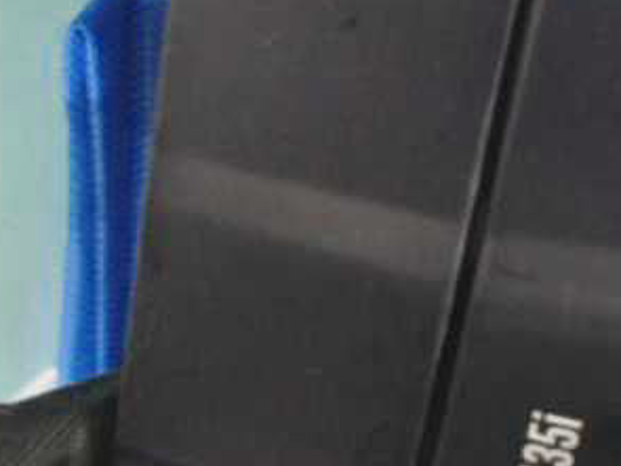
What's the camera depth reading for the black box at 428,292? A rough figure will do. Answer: 0.12 m.
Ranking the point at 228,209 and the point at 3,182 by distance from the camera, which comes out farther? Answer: I'd go with the point at 3,182.
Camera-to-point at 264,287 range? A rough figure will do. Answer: Maybe 0.12 m.
